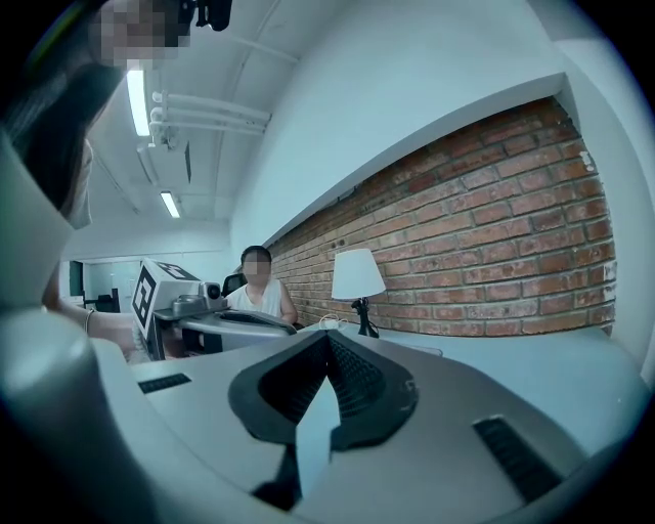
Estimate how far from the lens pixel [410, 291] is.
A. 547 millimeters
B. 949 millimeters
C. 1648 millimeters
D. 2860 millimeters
A.
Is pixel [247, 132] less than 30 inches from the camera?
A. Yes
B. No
B.
